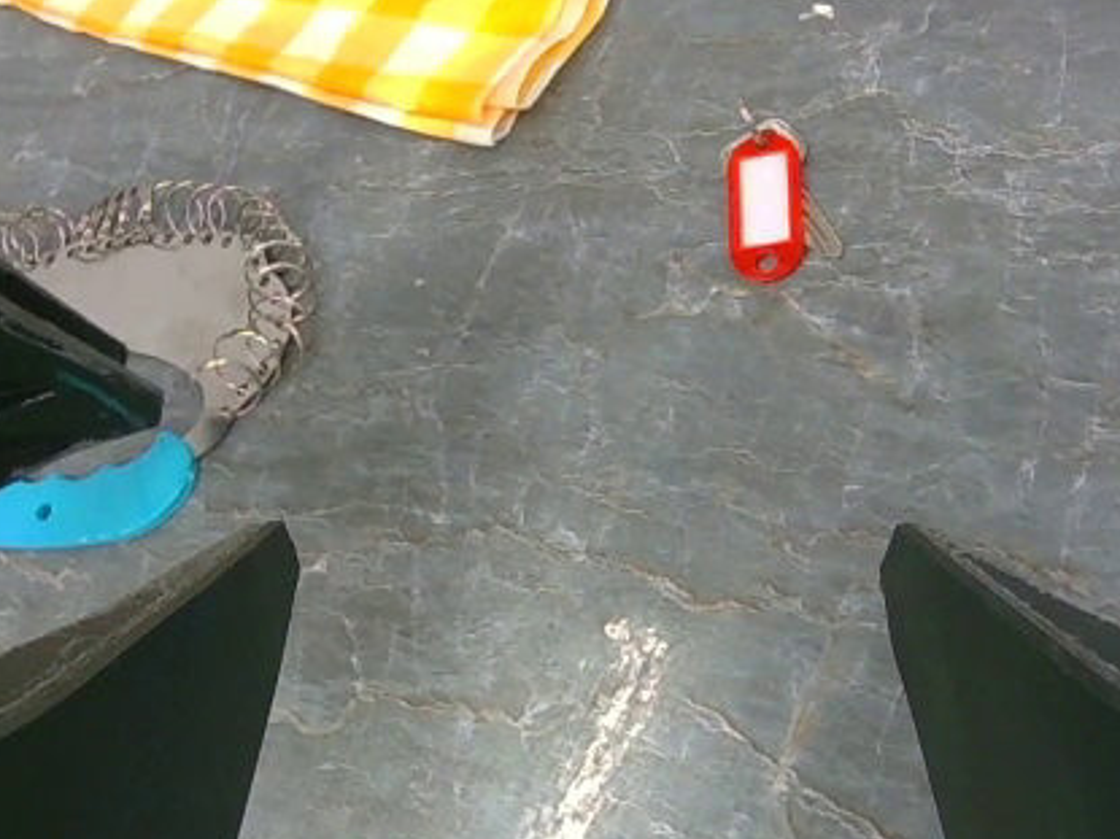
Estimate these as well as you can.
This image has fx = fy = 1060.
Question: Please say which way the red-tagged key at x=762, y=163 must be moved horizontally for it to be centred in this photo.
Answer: left

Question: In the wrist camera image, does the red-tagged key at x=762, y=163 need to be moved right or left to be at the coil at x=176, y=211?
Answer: left

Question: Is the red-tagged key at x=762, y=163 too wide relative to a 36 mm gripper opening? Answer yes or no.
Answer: no

